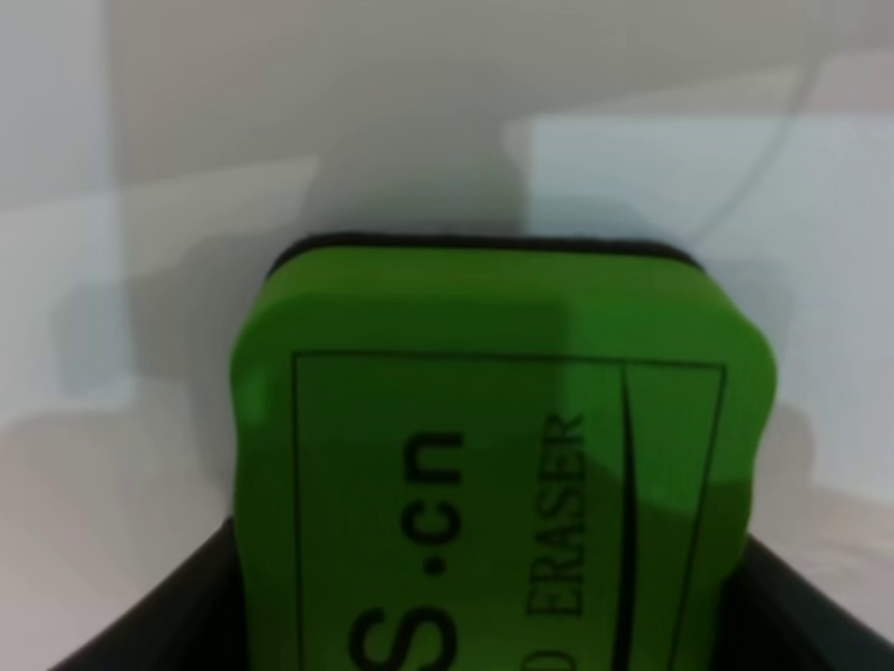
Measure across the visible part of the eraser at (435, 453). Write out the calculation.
Physical size ≈ 5.3 cm
Endpoints: (238, 453), (756, 453)
Size in the image = 756 − 238 = 518 px
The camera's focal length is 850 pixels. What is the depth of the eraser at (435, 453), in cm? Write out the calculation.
Depth = focal length × physical size / size in the image = 850 × 5.3 / 518 = 8.7 cm
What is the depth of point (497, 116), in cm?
9.2
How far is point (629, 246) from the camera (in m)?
0.101
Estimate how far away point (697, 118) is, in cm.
9.3
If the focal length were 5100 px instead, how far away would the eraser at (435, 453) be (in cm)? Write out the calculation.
Depth = focal length × physical size / size in the image = 5100 × 5.3 / 518 = 52.2 cm
